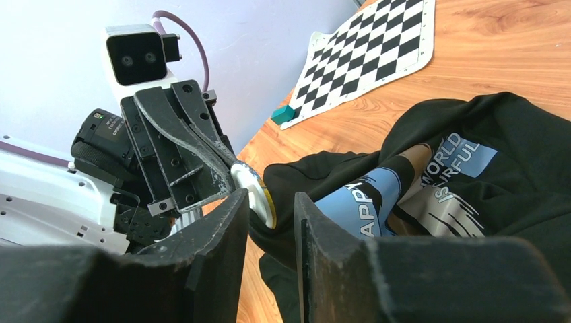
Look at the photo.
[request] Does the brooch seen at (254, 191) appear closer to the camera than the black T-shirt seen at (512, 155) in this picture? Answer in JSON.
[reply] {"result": true}
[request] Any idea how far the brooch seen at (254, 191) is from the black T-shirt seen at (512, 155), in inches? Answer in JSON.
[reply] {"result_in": 9.1}
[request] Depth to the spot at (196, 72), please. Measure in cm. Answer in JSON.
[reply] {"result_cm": 69.7}
